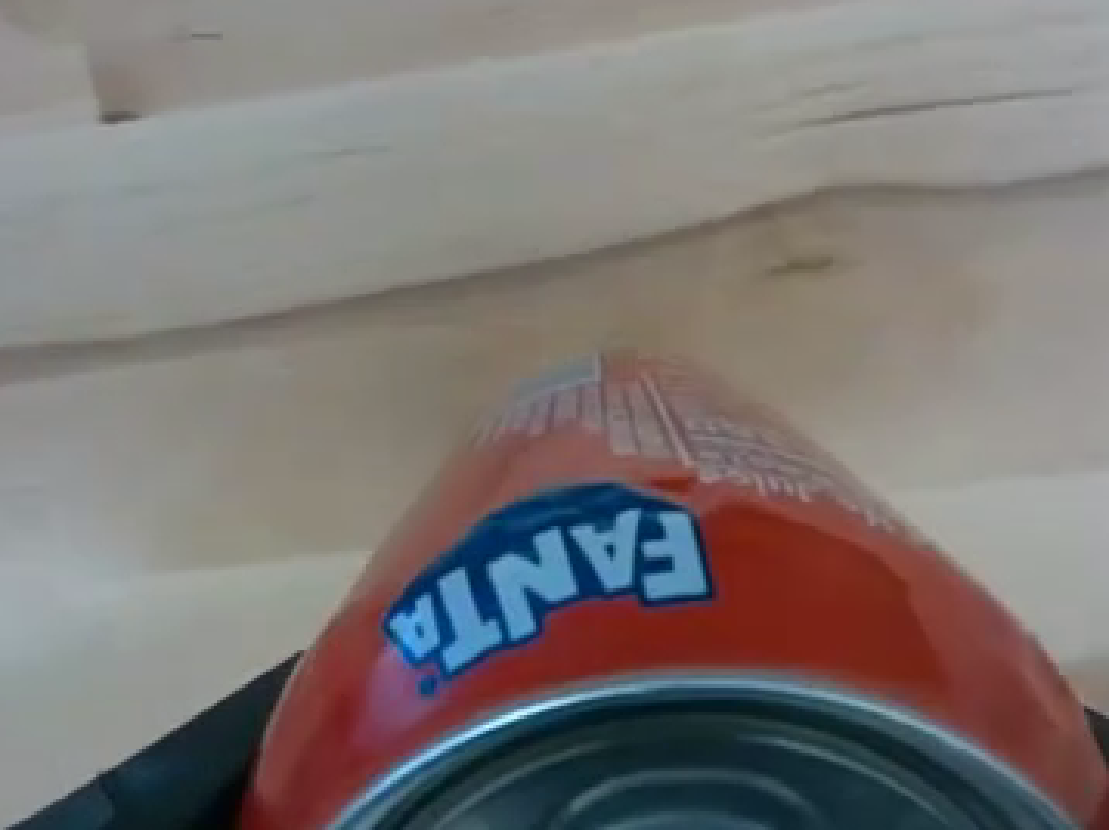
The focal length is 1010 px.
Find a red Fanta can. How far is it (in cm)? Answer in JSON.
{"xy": [679, 809], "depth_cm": 6.3}
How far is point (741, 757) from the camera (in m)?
0.062
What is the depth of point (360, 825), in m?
0.062
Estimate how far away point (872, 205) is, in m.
0.178
